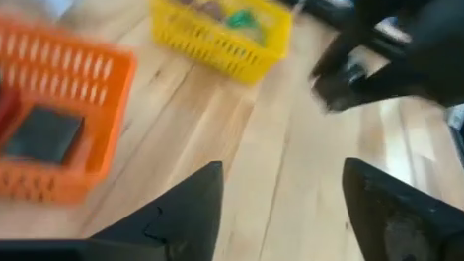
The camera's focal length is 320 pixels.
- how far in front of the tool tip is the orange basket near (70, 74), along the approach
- 14.2 centimeters.
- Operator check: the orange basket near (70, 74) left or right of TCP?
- Left.
